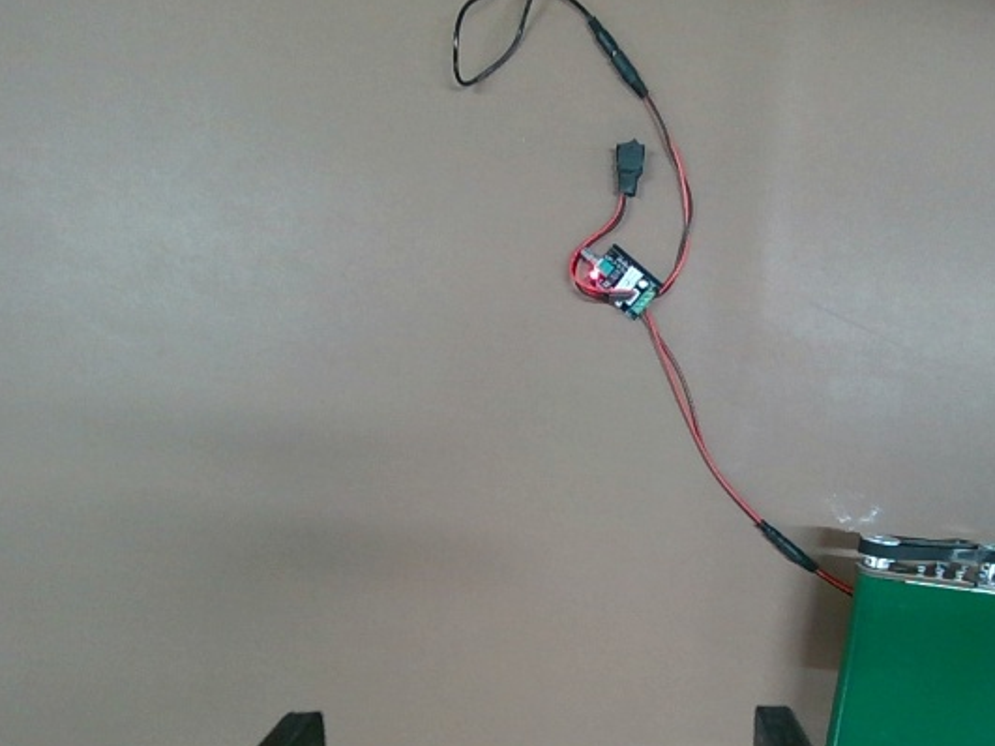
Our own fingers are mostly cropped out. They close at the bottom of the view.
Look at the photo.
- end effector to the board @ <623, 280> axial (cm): 40
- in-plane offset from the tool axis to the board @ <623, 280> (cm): 3 right, then 16 up
